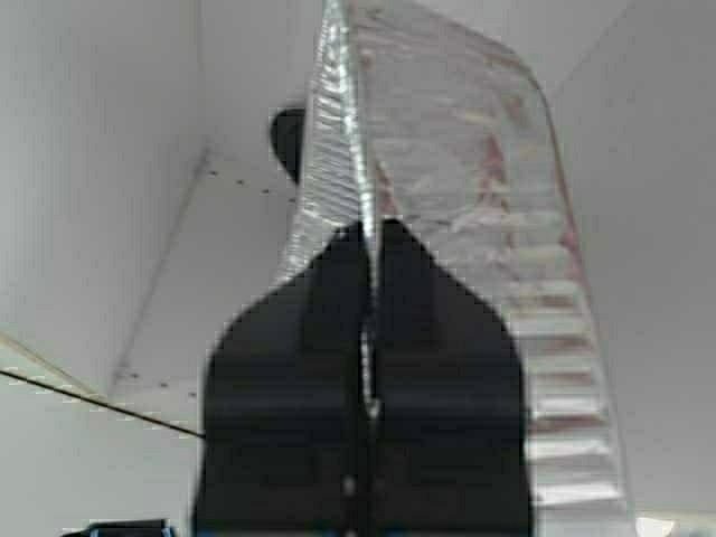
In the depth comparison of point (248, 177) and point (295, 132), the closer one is point (295, 132).
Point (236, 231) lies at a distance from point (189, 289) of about 9 centimeters.
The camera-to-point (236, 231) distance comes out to 92 centimeters.
